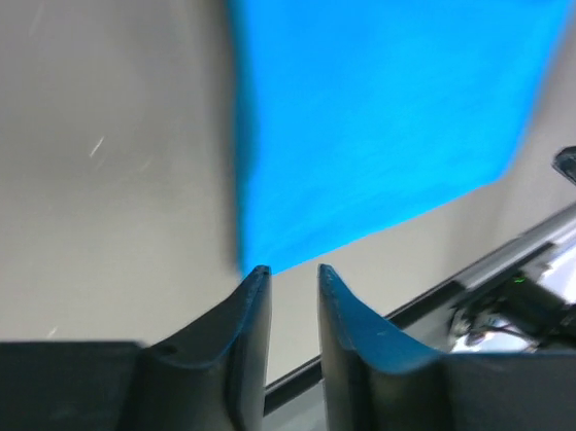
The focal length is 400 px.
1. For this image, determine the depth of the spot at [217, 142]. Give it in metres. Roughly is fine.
About 0.18 meters.
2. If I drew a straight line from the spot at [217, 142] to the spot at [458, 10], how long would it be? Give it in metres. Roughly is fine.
About 0.13 meters.
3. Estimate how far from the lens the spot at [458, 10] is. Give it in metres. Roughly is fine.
About 0.20 meters.
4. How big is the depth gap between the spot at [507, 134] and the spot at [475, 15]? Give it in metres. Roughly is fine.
About 0.08 meters.
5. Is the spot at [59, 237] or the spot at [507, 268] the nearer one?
The spot at [59, 237].
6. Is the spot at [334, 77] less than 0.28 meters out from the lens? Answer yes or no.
Yes.
